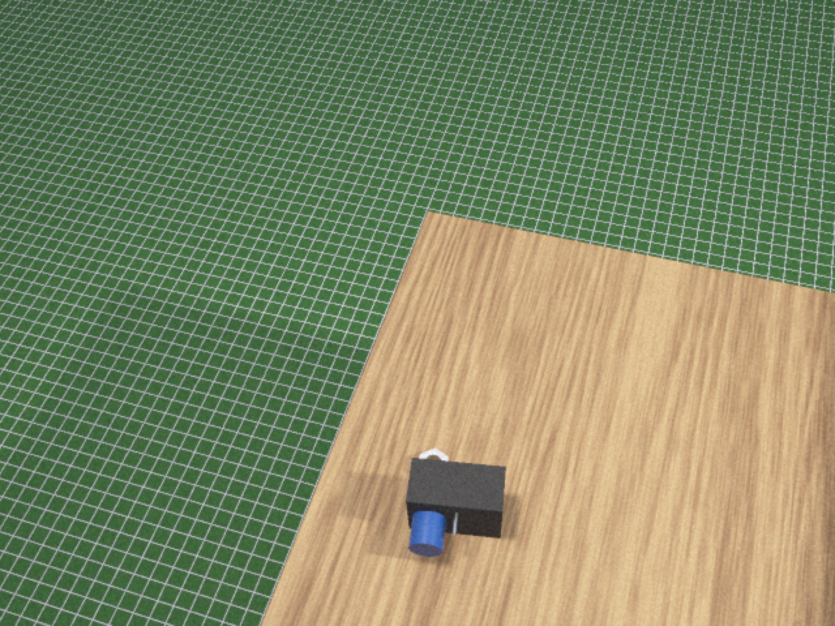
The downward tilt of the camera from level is 54 deg.
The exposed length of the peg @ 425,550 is 35 mm.
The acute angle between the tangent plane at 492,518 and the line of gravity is 0 deg.
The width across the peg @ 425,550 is 36 mm.
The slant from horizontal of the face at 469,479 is 0 deg.
